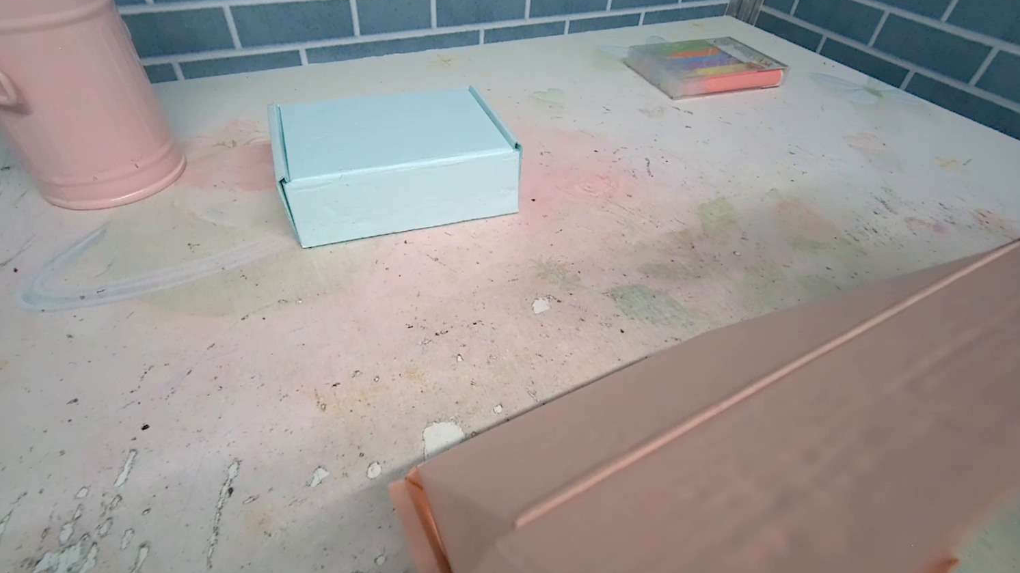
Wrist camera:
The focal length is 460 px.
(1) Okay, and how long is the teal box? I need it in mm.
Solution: Maybe 152mm.
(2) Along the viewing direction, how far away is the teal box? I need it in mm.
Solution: Looks like 287mm.
